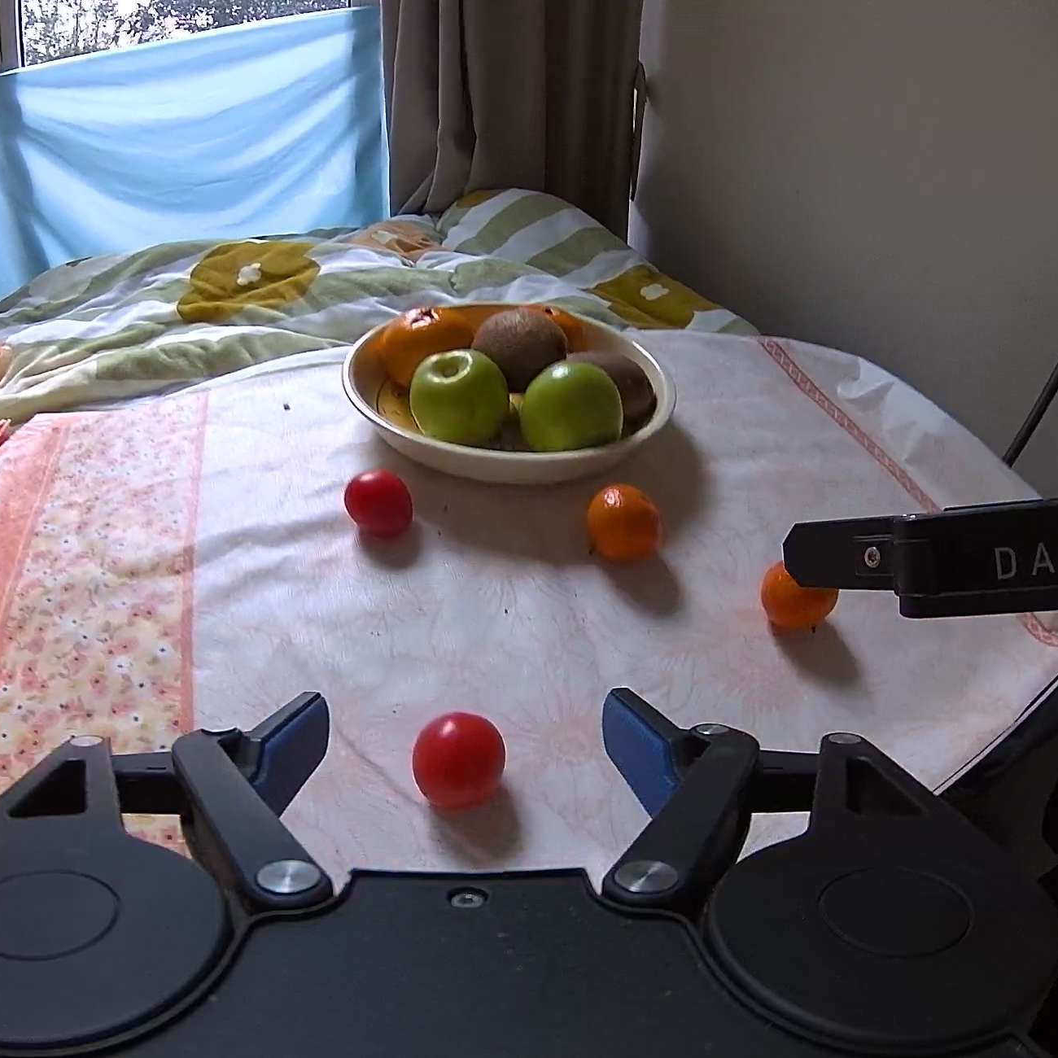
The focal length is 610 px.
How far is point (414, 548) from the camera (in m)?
0.295
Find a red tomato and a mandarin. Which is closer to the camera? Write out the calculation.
Red tomato: at (459, 759), depth ≈ 19.6 cm
Mandarin: at (624, 523), depth ≈ 27.4 cm
Comparison: 19.6 < 27.4
Closer: red tomato
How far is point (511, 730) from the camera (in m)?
0.228
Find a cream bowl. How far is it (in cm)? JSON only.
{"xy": [396, 435], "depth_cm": 30.3}
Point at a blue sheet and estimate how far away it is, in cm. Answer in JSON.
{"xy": [168, 155], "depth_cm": 113.2}
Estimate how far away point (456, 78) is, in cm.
98.4
